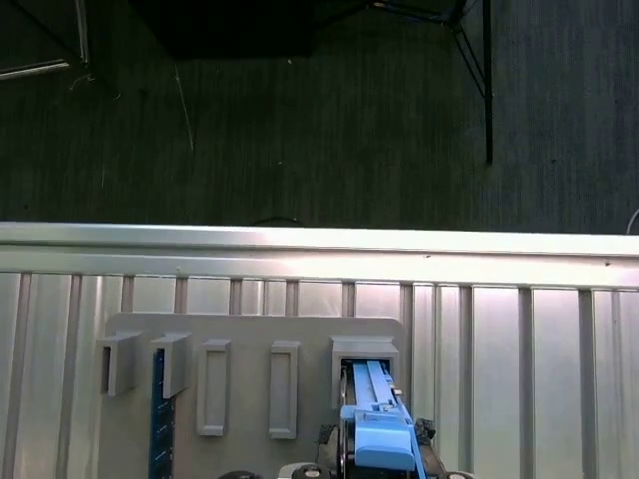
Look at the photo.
What's the range from the camera to the surface at (494, 341)? In mm, please. Leave out the unit. 269
Determine whether the holder near (251, 340) or the disk near (374, 420) is closer to the camera. disk
what is distance of the thin blue strip near (158, 409) to the camera
In mm, please. Leave out the unit. 242
What depth would a depth sensor at the camera report for the surface at (219, 129)? In mm, please. Leave out the unit. 1086
